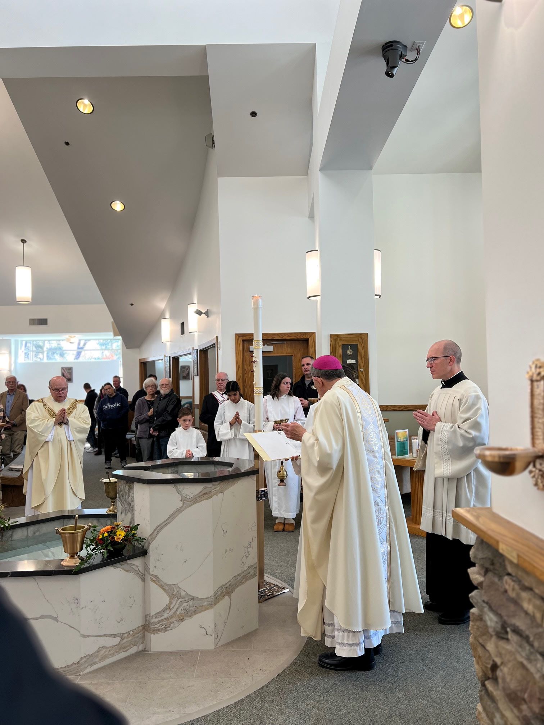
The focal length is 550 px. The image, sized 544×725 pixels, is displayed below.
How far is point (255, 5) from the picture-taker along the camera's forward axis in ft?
16.1

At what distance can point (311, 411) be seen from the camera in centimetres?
315

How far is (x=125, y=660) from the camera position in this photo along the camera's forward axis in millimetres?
2994

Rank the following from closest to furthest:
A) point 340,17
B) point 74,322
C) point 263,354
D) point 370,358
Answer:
point 340,17 → point 370,358 → point 263,354 → point 74,322

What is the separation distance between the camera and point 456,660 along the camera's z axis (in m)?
2.93

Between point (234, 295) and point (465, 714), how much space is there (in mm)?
5184

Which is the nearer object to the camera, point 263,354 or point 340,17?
point 340,17

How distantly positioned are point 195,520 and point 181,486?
0.21 meters

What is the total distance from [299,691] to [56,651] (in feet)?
4.11

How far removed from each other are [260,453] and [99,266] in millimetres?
8237

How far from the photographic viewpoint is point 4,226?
1151 centimetres

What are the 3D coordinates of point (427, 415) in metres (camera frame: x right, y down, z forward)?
(0.98, 0.34, 3.49)

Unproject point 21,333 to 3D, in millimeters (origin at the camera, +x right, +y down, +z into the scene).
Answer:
(-6871, -803, 15102)

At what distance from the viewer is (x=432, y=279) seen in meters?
7.17

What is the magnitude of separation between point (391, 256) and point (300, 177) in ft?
5.07

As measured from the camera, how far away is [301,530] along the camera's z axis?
9.93 ft

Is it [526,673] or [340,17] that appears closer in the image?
[526,673]

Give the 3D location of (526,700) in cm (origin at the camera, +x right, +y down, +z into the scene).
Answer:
(61, 81, 131)

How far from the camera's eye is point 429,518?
138 inches

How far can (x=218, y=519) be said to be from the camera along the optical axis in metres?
3.19

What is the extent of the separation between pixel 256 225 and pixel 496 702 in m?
5.98

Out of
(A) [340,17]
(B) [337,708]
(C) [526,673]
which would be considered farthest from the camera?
(A) [340,17]

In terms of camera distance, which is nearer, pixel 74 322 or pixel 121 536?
pixel 121 536
